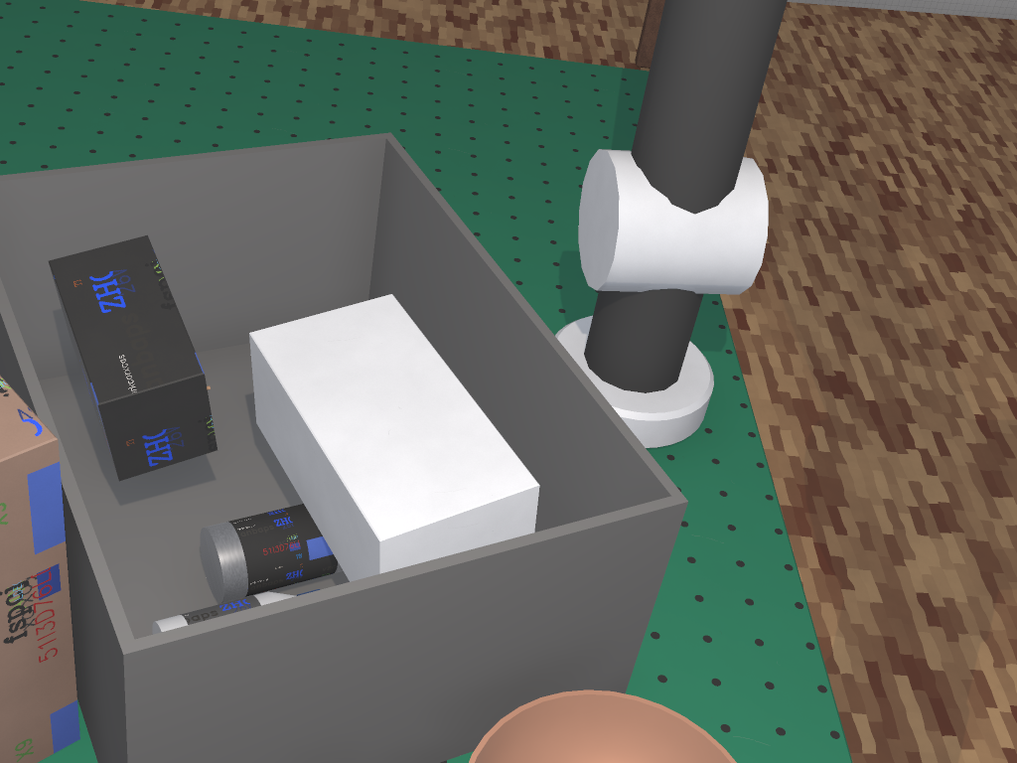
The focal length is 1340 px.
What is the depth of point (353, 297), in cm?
104.9
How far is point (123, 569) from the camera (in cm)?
83.8
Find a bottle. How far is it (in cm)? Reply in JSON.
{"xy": [264, 553], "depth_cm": 81.1}
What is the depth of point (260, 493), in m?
0.907
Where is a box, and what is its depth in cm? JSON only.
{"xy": [135, 357], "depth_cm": 78.6}
